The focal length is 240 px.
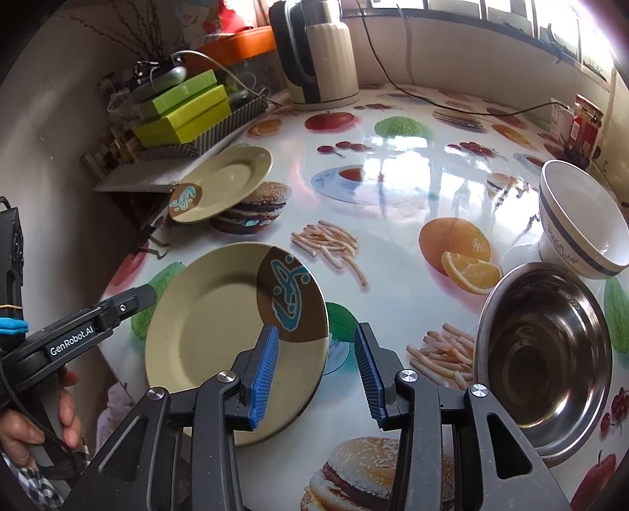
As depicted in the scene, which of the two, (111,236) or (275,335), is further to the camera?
(111,236)

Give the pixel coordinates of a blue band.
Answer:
[13,326]

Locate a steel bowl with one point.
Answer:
(547,354)

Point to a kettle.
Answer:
(315,55)

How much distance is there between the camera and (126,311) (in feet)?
0.44

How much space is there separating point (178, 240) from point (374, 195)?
0.729 feet

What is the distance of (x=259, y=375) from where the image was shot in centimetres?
8.0

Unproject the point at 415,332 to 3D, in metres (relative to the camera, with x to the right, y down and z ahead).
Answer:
(0.066, 0.043, 0.143)

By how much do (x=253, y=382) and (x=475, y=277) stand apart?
0.544 feet

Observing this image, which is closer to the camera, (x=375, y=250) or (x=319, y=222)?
(x=375, y=250)

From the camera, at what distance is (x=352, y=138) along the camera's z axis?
0.973 ft

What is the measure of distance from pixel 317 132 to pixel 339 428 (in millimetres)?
363

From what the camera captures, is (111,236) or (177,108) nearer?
(177,108)

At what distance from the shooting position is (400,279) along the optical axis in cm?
16.7

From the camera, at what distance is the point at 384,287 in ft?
0.55

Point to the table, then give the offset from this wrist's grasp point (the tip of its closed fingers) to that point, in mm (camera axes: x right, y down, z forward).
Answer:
(393, 204), offset (72, -93, 80)

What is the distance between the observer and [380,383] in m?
0.07

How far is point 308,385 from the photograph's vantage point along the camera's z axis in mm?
117

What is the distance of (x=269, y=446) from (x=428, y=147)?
1.136 ft

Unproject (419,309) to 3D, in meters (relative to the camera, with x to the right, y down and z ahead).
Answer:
(0.072, 0.029, 0.151)

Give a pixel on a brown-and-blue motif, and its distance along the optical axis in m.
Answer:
(286, 296), 0.154 m

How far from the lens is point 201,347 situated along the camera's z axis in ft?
0.53
